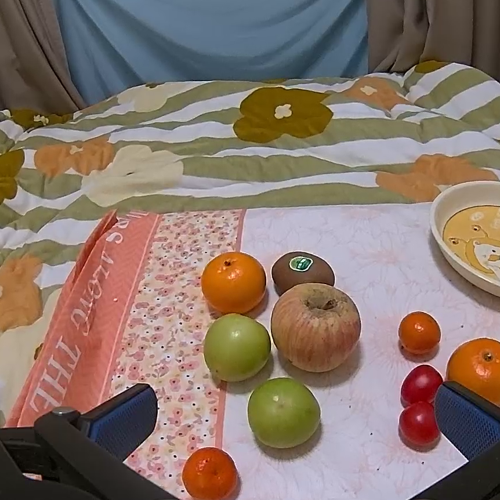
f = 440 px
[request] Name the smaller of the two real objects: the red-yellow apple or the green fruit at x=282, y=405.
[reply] The green fruit
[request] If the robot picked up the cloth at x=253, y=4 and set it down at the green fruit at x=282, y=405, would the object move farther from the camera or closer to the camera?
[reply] Closer
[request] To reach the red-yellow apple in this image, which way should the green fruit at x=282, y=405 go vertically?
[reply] Up
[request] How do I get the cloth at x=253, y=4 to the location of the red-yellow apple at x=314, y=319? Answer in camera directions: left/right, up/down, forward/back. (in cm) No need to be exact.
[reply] Right: 17 cm; down: 106 cm; back: 101 cm
